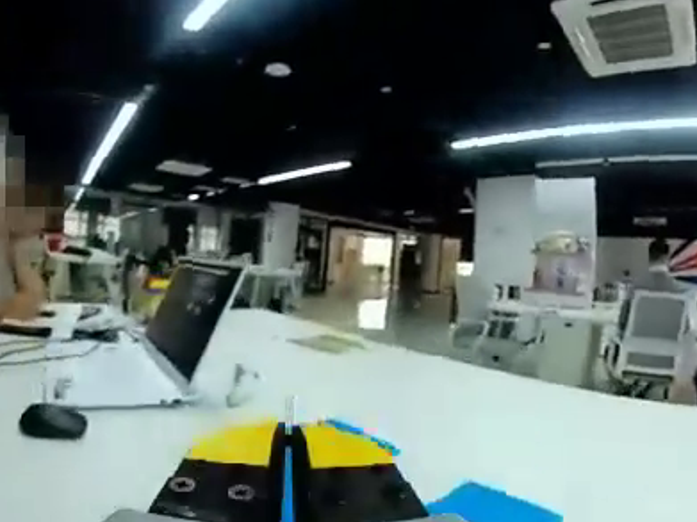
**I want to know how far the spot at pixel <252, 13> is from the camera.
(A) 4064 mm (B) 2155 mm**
B

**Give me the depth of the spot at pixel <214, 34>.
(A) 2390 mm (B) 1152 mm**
A

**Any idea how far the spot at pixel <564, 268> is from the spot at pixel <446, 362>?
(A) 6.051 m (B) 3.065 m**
B

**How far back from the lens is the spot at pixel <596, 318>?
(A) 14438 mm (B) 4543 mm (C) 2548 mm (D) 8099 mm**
C

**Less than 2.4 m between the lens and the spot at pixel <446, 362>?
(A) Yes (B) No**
A

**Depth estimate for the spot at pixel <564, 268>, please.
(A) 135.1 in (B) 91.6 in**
A

